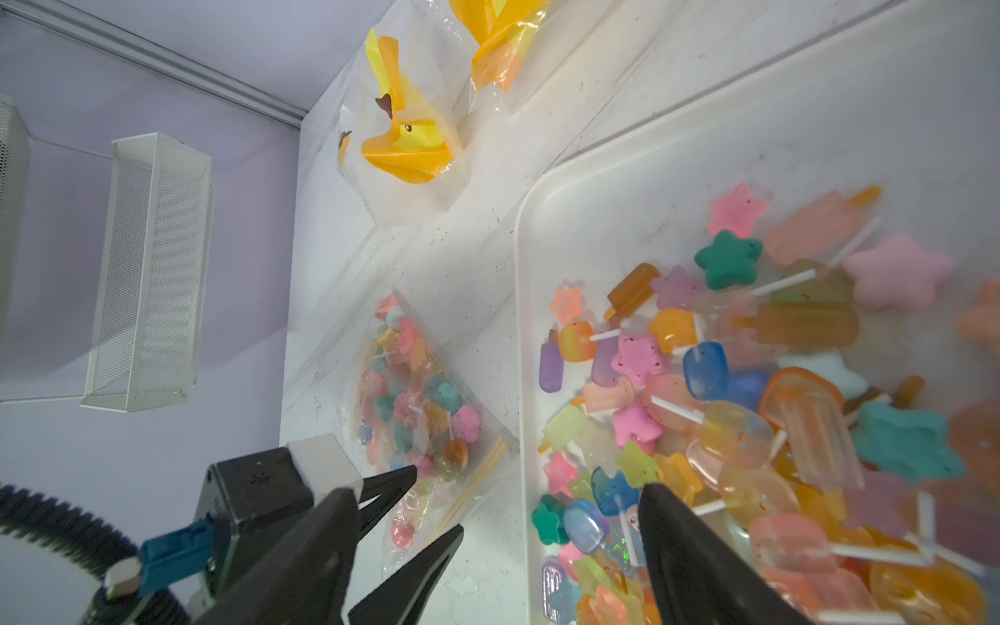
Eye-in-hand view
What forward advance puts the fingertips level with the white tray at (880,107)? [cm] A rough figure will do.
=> 8 cm
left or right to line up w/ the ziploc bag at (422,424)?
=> left
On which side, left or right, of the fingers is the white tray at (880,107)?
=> right
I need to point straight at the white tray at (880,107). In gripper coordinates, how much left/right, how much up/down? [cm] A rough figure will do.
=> right by 14 cm, up by 9 cm
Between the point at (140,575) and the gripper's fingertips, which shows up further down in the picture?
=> the point at (140,575)
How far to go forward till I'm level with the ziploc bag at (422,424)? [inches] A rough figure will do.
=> 6 in
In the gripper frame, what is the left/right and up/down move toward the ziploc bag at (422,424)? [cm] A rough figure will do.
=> left by 6 cm, down by 12 cm
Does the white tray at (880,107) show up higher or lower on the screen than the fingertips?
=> higher
